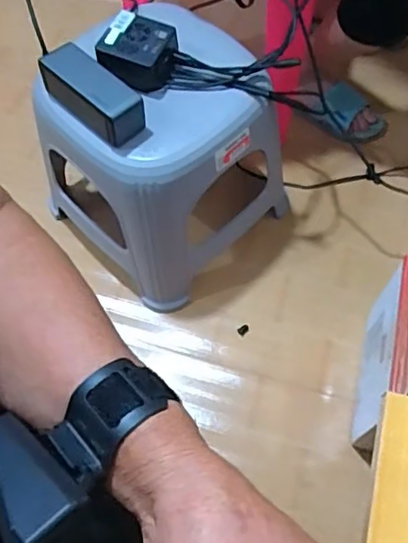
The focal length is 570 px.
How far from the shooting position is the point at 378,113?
1.065m

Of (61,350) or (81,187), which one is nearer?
(61,350)

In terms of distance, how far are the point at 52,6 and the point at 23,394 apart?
69.2 centimetres

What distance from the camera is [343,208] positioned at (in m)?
0.949

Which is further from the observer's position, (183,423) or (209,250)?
(209,250)

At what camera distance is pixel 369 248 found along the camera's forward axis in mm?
920

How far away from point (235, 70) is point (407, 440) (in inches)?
19.68

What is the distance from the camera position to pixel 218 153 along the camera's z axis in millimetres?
674

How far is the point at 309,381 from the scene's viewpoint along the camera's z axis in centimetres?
83.3

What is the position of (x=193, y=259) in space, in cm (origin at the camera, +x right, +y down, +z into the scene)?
(-1.4, -1.9, 82.6)

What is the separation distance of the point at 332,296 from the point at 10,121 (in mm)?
703

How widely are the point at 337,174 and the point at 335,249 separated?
16.4cm

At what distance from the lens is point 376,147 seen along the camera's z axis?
1.002 m

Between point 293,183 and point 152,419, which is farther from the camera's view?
point 293,183

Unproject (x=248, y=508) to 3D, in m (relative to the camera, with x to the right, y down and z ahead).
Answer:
(0.019, 0.098, 0.241)

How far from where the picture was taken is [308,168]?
99.4 centimetres

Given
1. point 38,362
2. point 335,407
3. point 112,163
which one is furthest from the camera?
point 335,407

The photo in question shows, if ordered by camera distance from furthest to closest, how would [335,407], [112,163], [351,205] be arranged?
[351,205], [335,407], [112,163]

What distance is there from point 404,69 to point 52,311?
1.065 m

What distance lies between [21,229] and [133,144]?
35.8 centimetres

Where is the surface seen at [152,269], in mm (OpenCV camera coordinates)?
(-74, -3, 828)

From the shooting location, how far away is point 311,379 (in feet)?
2.732

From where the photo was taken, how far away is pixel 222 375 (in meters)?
0.844
